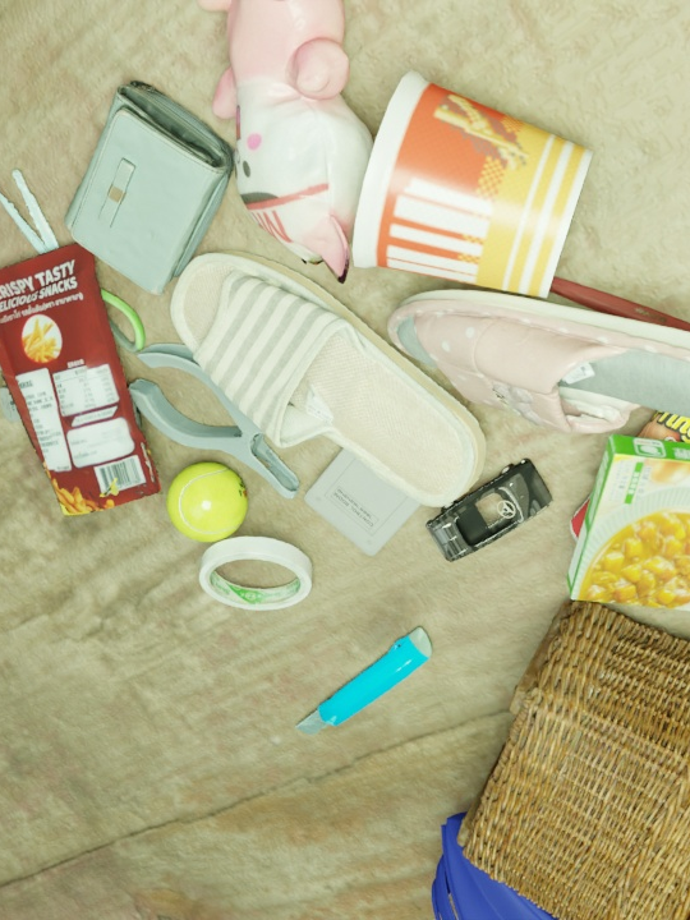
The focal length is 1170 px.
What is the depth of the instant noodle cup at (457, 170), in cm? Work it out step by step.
Edges: (369, 159), (571, 223)
True size ≈ 13.3 cm
Size in the image = sqrt((571 - 369)^2 + (223 - 159)^2) = 212 px
Depth = focal length * true size / size in the image = 1170 * 13.3 / 212 = 73.4 cm
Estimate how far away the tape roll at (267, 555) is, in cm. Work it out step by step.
Edges: (198, 573), (311, 573)
True size ≈ 9.4 cm
Size in the image = 311 - 198 = 113 px
Depth = focal length * true size / size in the image = 1170 * 9.4 / 113 = 97.3 cm
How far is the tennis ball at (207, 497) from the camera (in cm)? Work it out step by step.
Edges: (166, 502), (248, 502)
True size ≈ 6.7 cm
Size in the image = 248 - 166 = 82 px
Depth = focal length * true size / size in the image = 1170 * 6.7 / 82 = 95.6 cm
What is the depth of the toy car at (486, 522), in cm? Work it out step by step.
Edges: (438, 544), (542, 477)
True size ≈ 9.1 cm
Size in the image = sqrt((542 - 438)^2 + (544 - 477)^2) = 124 px
Depth = focal length * true size / size in the image = 1170 * 9.1 / 124 = 85.9 cm
